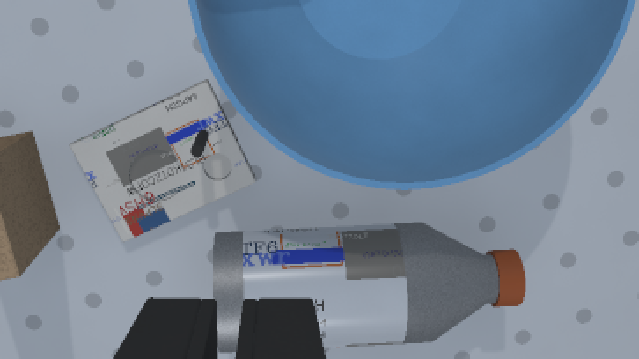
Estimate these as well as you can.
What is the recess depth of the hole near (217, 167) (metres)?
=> About 0.004 m.
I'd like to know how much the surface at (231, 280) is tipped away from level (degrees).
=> About 33 degrees.
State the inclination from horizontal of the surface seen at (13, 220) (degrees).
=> About 89 degrees.
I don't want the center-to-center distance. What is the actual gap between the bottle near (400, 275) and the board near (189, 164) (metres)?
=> About 0.017 m.
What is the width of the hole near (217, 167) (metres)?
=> About 0.015 m.
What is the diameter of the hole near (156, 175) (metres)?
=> About 0.029 m.
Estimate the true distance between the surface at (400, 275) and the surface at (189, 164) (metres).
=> About 0.126 m.
